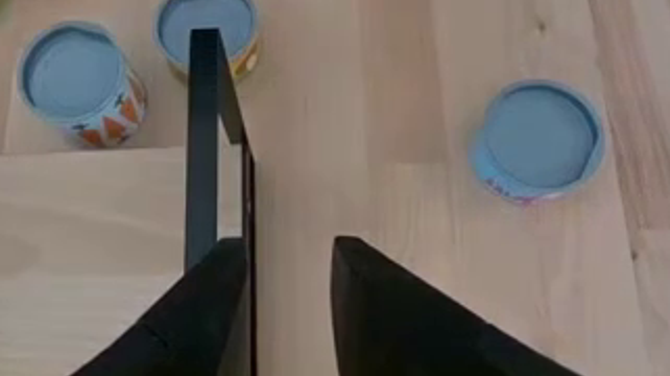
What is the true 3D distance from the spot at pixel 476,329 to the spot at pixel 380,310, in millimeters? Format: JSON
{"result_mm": 11}
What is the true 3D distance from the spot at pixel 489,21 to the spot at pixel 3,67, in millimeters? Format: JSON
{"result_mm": 321}
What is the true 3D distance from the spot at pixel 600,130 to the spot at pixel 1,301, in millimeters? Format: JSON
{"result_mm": 336}
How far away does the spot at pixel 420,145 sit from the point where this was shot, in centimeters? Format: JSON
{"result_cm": 41.8}
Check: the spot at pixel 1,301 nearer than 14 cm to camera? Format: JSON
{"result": false}
